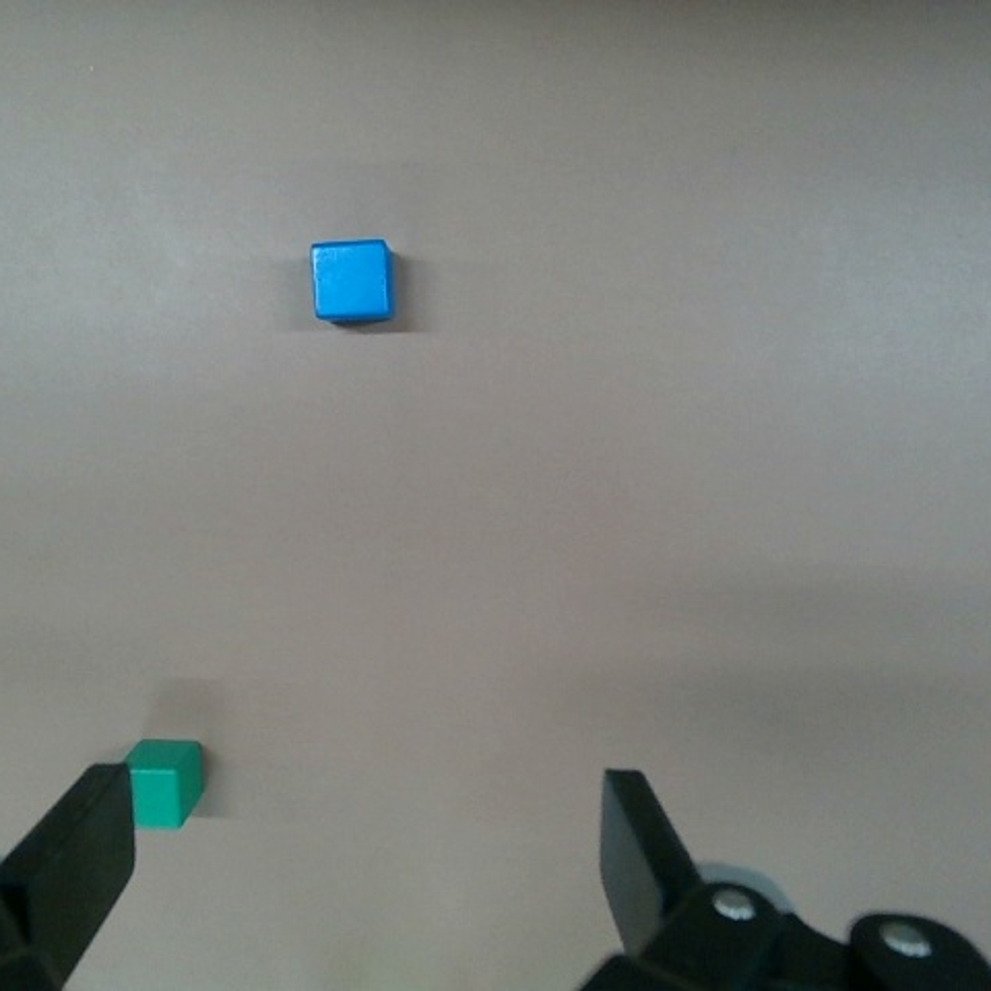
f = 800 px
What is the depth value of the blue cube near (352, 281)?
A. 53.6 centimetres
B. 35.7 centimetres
A. 53.6 centimetres
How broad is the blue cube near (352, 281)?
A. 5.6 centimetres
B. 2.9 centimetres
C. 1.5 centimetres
A. 5.6 centimetres
